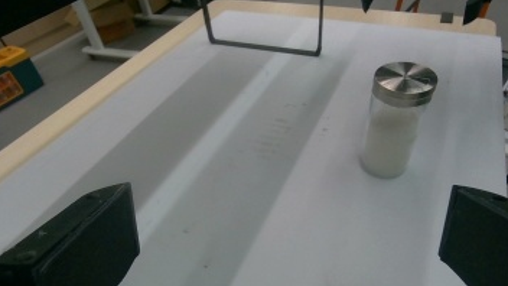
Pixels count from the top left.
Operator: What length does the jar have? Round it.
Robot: About 4 inches, I think.
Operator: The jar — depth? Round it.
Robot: Its depth is about 9 inches.
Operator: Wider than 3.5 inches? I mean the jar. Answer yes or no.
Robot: no
